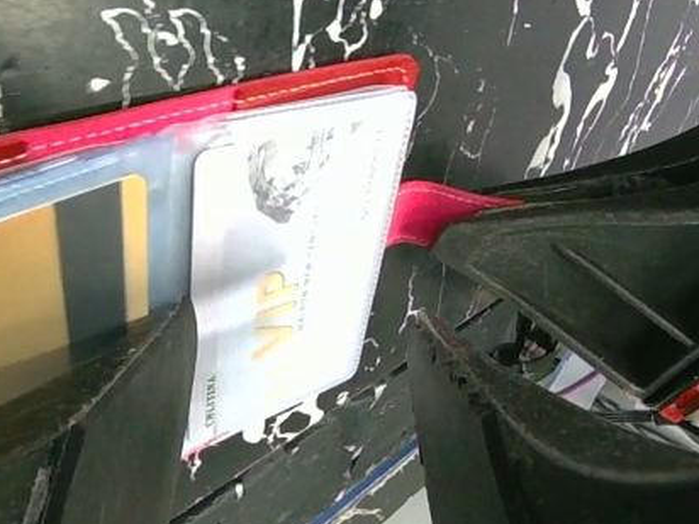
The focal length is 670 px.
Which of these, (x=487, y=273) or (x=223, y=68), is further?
(x=487, y=273)

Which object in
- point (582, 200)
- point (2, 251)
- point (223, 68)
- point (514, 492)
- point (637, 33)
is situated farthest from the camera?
point (637, 33)

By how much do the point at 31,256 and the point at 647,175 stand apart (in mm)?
172

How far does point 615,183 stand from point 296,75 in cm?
10.9

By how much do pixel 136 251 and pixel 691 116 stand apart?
42.1cm

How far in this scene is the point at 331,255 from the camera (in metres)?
0.173

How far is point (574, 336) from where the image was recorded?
208mm

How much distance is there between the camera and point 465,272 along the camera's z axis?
0.207m

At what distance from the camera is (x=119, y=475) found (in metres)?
0.094

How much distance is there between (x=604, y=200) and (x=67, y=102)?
0.481ft

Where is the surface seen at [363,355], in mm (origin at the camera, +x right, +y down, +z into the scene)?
(5, 33, 242)

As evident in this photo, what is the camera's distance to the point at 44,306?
0.116 m

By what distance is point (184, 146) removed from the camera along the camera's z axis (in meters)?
0.122

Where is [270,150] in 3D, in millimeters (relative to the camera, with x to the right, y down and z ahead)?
(-16, -23, 137)

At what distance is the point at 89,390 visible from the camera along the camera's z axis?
9.4 cm

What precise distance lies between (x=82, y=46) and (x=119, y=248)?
37 mm

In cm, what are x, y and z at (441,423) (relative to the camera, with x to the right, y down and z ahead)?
(1.5, 2.7, 11.4)

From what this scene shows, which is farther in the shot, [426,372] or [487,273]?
[487,273]

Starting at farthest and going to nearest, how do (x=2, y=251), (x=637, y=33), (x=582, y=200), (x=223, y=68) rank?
1. (x=637, y=33)
2. (x=582, y=200)
3. (x=223, y=68)
4. (x=2, y=251)

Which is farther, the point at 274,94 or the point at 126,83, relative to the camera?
the point at 274,94

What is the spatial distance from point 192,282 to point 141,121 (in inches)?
1.52

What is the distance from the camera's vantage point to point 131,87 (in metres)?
0.114

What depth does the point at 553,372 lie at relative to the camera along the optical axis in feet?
1.504
